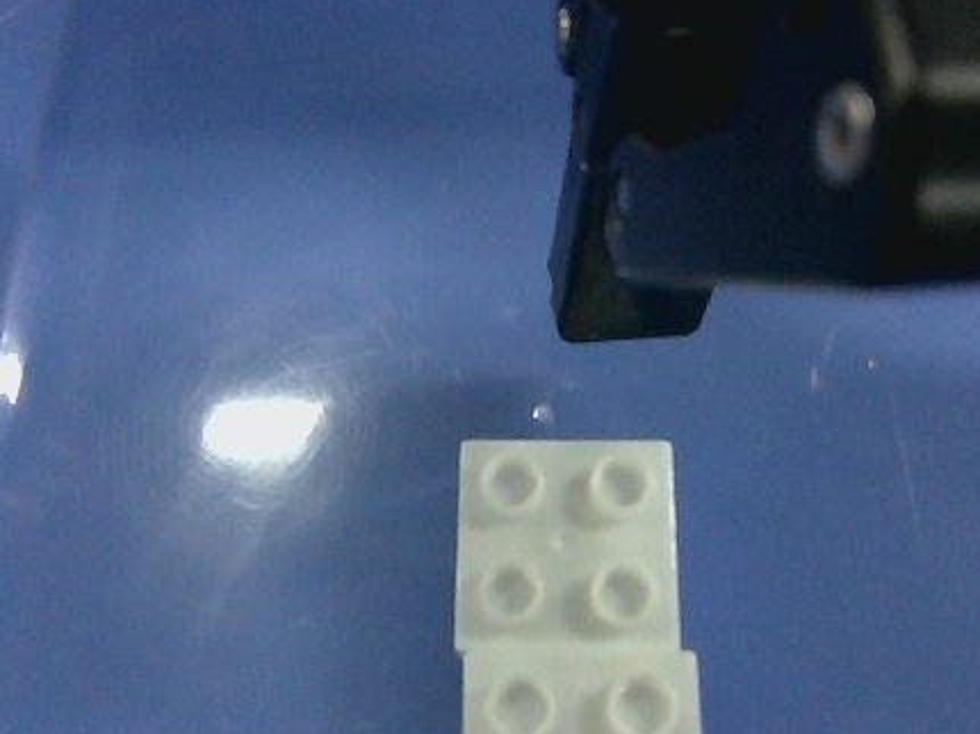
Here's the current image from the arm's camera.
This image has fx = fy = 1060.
Edge to edge, the block located at 566,525 spans 3.1 cm.
From the viewpoint of this photo, the block located at 566,525 is 15.3 cm away.
